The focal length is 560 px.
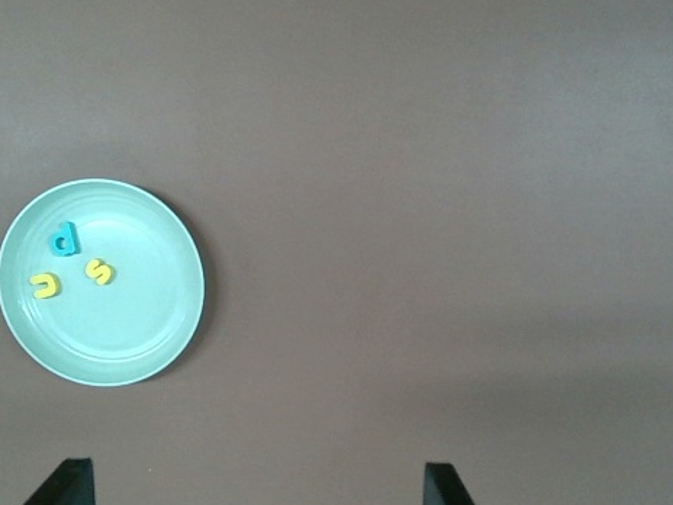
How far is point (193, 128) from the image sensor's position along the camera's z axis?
0.531m

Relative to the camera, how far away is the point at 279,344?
1.808 ft

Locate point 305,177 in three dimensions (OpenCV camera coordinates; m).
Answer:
(-0.030, -0.071, 0.538)

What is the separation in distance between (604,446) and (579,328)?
12.5 centimetres

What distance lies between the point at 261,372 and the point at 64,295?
0.208 m

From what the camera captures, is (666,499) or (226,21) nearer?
(226,21)

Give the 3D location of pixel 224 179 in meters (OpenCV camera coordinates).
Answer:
(-0.108, -0.070, 0.536)

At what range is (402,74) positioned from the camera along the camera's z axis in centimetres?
53.4

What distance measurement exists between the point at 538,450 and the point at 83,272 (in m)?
0.487

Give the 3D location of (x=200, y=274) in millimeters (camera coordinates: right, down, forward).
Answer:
(-126, 21, 515)

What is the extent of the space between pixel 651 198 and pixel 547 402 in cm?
22.1

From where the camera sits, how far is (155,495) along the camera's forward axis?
0.560 m

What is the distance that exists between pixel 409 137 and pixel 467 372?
0.236 m

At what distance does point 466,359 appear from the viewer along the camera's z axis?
56.0 cm

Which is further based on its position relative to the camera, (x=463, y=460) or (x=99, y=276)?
(x=463, y=460)

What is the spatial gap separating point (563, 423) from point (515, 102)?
0.318 metres

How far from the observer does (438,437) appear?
0.565m

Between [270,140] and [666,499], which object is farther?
[666,499]

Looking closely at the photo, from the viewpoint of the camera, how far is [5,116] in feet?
1.714

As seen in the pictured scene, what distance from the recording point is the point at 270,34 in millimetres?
526

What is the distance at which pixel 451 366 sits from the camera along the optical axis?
560mm
